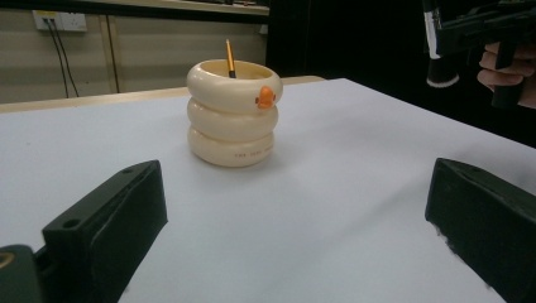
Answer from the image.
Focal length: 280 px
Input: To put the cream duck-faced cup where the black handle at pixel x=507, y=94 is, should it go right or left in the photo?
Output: right
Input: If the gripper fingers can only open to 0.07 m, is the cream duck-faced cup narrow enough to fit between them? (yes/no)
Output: no
